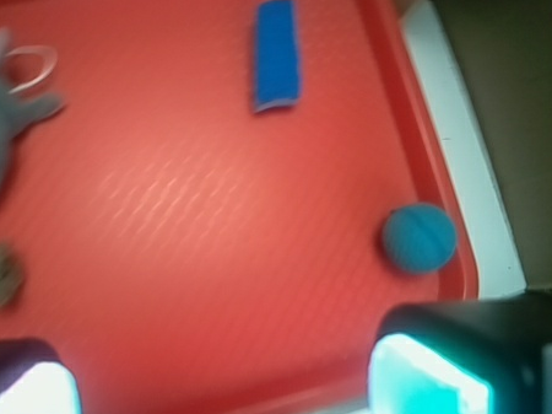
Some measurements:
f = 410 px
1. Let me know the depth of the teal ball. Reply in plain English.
Relative to the camera, the teal ball sits at a depth of 0.236 meters.
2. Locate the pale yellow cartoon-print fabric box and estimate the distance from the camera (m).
I don't see a pale yellow cartoon-print fabric box.
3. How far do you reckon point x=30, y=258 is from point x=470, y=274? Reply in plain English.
The distance of point x=30, y=258 from point x=470, y=274 is about 0.264 meters.
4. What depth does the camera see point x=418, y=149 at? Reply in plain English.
From the viewpoint of this photo, point x=418, y=149 is 0.272 meters away.
